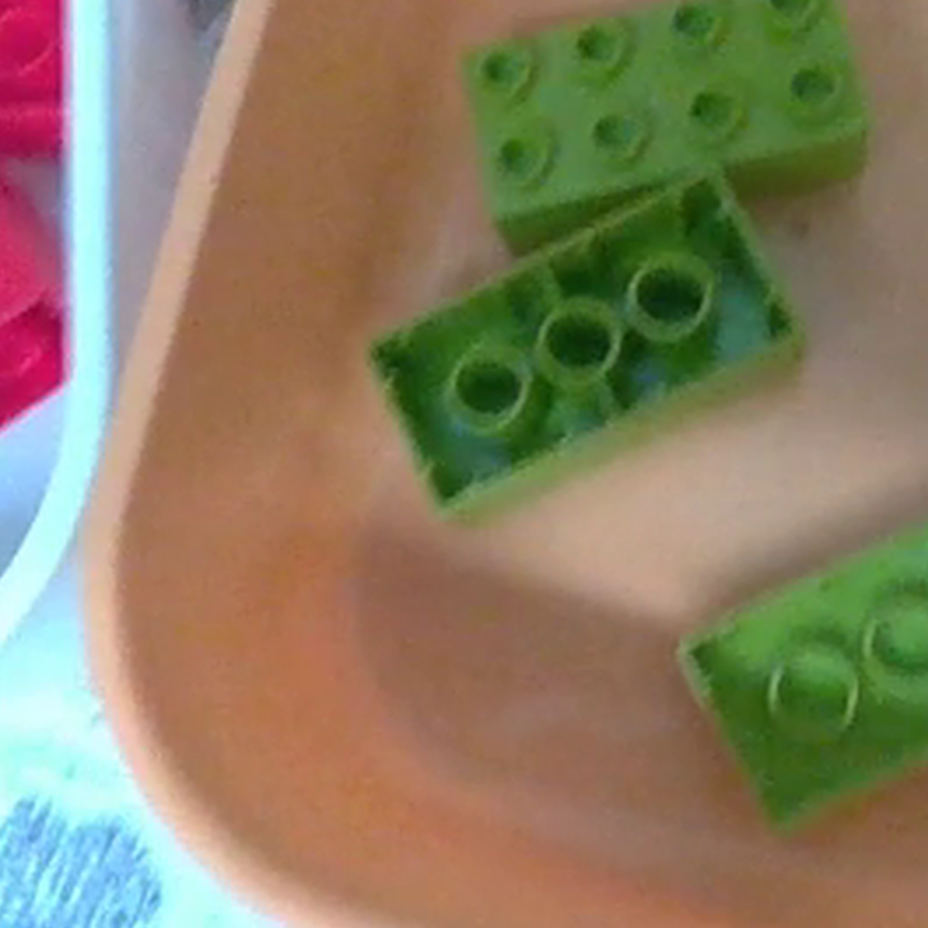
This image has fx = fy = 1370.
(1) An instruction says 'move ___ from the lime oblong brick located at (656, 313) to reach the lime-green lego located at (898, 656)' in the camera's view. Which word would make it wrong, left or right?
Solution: left
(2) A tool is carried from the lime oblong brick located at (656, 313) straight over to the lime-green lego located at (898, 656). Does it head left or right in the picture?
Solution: right
